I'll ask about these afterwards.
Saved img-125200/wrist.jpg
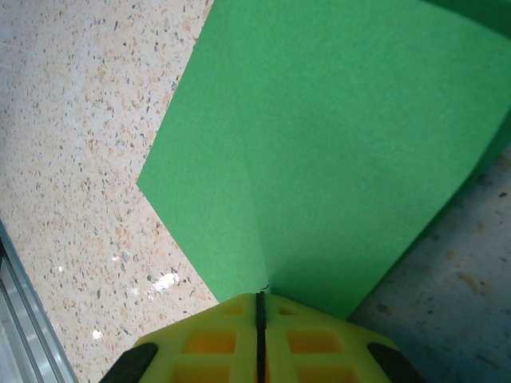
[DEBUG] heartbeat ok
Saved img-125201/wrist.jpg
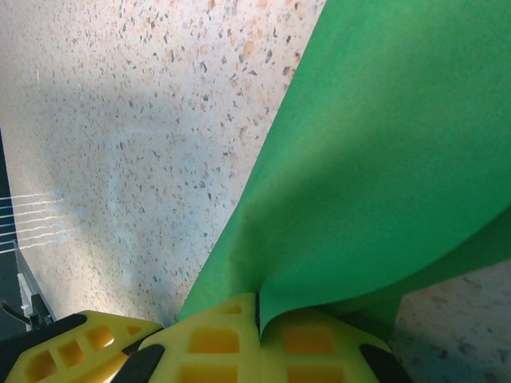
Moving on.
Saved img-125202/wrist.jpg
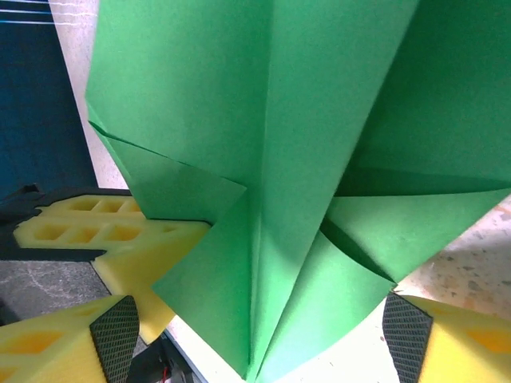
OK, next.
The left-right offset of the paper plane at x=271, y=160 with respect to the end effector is 0.003 m to the right.
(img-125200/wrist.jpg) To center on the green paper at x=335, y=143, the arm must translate right.
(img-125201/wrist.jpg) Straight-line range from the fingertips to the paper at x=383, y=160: 0.057 m.
